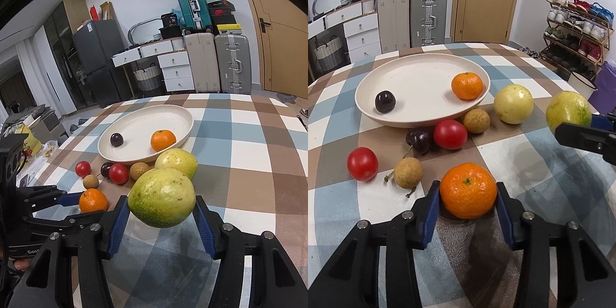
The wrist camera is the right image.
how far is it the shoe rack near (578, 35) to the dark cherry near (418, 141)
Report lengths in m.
roughly 1.77 m
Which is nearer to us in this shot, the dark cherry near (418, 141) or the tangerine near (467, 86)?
the dark cherry
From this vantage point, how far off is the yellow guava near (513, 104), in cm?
roughly 16 cm
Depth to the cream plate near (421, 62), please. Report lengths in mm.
roughly 259 mm
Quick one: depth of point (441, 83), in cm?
roughly 23 cm
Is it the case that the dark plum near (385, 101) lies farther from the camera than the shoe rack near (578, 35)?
no
